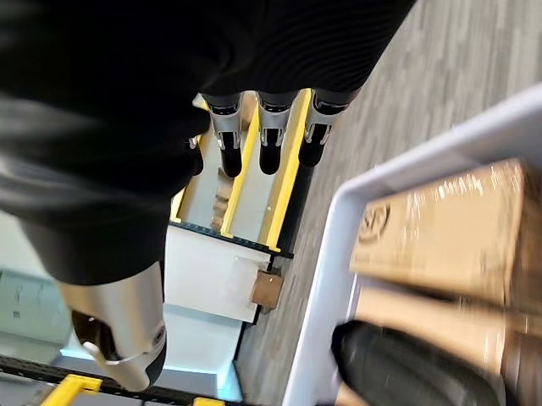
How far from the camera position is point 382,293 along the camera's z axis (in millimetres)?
449

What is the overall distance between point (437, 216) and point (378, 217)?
118 millimetres

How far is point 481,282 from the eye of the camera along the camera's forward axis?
0.279 meters

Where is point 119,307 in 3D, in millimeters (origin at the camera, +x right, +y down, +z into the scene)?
(-33, 22, 65)

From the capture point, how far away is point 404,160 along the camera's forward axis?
390mm

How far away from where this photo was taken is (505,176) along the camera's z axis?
285 millimetres

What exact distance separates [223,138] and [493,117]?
298 mm

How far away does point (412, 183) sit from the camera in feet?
1.342

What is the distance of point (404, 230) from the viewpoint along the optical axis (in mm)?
406

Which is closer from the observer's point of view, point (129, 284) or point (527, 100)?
point (129, 284)

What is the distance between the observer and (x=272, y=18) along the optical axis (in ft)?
0.201

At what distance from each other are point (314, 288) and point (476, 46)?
976mm

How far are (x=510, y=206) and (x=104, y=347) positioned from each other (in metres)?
0.363

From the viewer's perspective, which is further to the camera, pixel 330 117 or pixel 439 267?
pixel 439 267

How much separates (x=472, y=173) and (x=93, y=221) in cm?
40.2

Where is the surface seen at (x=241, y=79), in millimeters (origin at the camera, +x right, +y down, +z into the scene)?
(-5, -42, 82)

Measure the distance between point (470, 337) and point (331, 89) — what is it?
34.5 centimetres

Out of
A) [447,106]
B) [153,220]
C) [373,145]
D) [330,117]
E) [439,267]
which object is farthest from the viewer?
[373,145]

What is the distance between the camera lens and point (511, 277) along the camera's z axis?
255mm

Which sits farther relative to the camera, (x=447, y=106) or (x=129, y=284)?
(x=447, y=106)

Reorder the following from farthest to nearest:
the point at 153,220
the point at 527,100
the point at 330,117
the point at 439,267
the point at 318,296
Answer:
the point at 318,296 > the point at 439,267 > the point at 527,100 > the point at 330,117 > the point at 153,220

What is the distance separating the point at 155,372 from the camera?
0.086 m

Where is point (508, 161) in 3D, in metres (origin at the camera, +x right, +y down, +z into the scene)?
(0.269, -0.058, 0.287)
